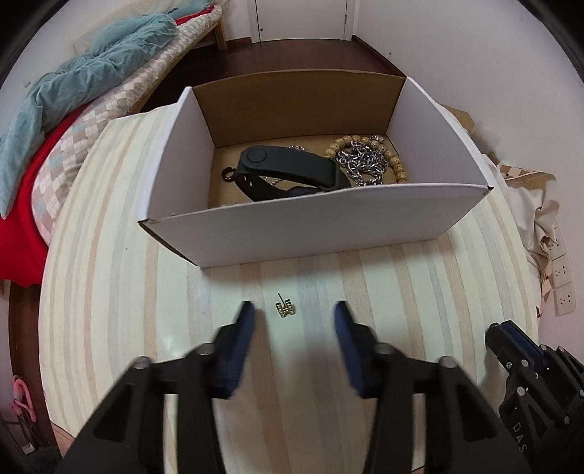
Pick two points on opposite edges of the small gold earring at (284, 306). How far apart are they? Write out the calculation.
Real size ≈ 1.5 cm
Edge pixels: (278, 293), (289, 314)
Size in the image = √((289 − 278)² + (314 − 293)²) = 24 px
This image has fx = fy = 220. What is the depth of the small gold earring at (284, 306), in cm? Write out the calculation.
Depth = focal length × real size / size in the image = 220 × 1.5 / 24 = 13.8 cm
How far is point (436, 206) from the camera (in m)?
0.099
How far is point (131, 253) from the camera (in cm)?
15.1
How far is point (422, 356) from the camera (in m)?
0.119
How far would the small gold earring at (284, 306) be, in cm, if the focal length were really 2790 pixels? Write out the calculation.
Depth = focal length × real size / size in the image = 2790 × 1.5 / 24 = 174.4 cm
